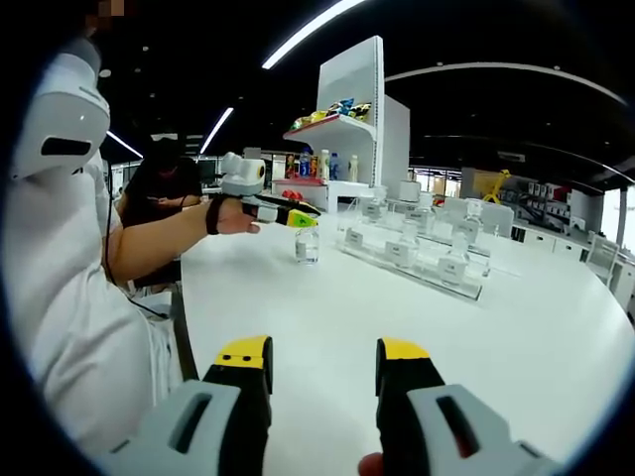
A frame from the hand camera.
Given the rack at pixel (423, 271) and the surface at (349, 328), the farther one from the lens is the rack at pixel (423, 271).
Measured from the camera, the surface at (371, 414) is 11.1 cm away.
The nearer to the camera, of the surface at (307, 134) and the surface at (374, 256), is the surface at (374, 256).
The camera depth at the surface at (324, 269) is 38.0 cm.
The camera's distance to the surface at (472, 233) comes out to 30.3 cm.
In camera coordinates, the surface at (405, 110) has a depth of 309.1 cm.
